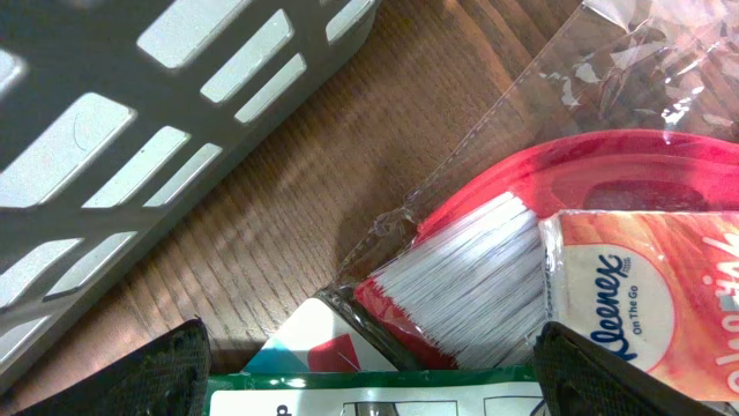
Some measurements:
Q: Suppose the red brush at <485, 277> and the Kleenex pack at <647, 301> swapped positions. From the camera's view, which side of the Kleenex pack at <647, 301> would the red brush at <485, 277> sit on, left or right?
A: right
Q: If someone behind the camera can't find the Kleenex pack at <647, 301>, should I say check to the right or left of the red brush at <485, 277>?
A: right
